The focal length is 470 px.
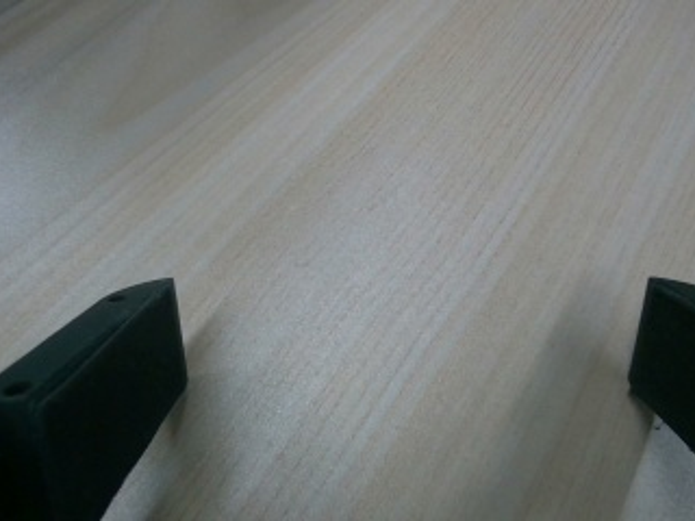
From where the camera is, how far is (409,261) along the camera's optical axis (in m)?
0.12

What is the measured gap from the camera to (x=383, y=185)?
0.448 feet

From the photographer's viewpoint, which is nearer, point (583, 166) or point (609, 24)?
point (583, 166)

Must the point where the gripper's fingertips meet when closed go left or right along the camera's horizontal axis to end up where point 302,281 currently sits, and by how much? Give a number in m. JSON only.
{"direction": "left", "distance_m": 0.026}

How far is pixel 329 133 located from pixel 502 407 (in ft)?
0.30

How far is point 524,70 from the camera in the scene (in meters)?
0.15

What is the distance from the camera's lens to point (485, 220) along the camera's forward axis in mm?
130

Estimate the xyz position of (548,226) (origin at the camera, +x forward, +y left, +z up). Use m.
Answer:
(0.128, -0.056, 0.009)

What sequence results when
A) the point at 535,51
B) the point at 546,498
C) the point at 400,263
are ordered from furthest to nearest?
the point at 535,51, the point at 400,263, the point at 546,498

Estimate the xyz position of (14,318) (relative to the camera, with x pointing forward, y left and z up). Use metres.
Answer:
(0.124, 0.085, -0.015)

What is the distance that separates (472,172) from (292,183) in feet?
0.17

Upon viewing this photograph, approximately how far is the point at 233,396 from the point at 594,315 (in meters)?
0.09

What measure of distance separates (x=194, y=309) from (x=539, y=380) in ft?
0.28

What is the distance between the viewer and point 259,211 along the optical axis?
0.13 metres

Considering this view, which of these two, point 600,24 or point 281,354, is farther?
point 600,24

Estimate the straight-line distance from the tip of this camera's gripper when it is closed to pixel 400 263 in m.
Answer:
0.01

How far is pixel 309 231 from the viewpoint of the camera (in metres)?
0.13

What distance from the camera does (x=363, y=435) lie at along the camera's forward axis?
0.346ft

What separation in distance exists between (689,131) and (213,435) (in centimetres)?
16.1

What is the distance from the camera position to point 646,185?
0.434 feet

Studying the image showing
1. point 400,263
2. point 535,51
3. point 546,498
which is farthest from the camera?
point 535,51

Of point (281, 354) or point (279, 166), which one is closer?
point (281, 354)

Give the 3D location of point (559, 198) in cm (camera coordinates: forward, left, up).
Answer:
(13.2, -6.0, 1.8)

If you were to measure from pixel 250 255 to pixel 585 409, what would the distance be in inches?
3.58

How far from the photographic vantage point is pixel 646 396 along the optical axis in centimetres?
8.5

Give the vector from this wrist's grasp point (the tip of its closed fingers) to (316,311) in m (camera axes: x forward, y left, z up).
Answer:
(0.007, 0.023, -0.005)

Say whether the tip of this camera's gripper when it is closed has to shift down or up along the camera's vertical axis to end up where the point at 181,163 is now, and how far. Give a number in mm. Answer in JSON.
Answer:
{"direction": "up", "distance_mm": 37}
